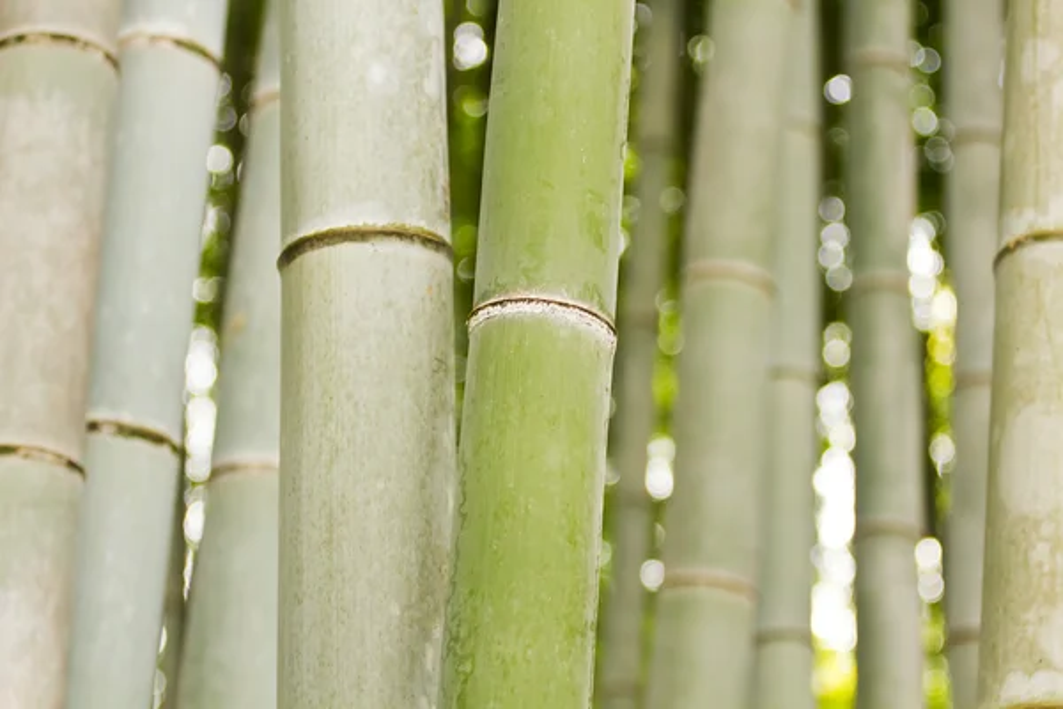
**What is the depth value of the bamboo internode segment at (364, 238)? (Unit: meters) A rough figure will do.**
roughly 1.9 m

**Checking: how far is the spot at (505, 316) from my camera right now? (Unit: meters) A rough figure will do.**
roughly 1.8 m

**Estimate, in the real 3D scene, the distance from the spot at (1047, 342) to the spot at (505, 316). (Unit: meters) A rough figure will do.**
roughly 0.4 m

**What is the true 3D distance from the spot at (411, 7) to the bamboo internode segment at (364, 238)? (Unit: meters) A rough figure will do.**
roughly 0.2 m

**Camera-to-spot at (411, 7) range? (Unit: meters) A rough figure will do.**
roughly 2.0 m

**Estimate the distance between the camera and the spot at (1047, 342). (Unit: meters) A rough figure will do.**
roughly 2.0 m

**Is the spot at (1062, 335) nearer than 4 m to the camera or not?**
yes

